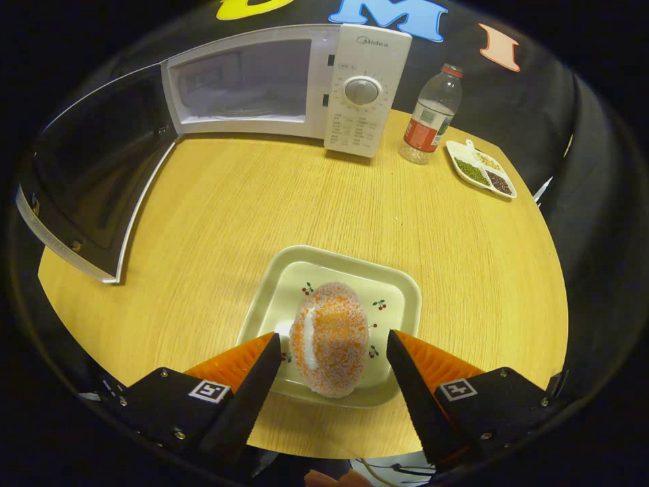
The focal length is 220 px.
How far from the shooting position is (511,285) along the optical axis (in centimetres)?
21.2

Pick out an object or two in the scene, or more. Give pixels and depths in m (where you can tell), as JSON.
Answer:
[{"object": "plate", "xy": [332, 270], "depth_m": 0.211}, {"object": "bun", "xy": [330, 339], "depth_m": 0.126}, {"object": "open microwave", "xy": [278, 84]}]

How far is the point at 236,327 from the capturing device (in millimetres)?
173

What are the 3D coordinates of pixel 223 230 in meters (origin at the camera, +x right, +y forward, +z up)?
(-0.114, 0.225, 0.016)

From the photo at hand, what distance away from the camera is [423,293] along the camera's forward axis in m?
0.204

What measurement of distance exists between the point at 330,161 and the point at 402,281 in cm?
21.9

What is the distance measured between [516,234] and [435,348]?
12.18 inches

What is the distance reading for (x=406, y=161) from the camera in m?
0.321

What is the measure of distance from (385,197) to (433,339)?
0.202 m

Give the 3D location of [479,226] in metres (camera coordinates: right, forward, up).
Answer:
(0.228, 0.260, 0.029)

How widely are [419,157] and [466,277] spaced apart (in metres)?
0.227

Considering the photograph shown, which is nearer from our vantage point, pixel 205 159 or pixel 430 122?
pixel 430 122

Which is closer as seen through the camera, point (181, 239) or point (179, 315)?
point (179, 315)

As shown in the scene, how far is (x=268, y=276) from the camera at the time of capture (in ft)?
0.620

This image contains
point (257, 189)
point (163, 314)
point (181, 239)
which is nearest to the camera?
point (163, 314)

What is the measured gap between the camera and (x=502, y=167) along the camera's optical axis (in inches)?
14.56

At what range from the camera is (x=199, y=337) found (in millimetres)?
162

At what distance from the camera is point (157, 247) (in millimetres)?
207
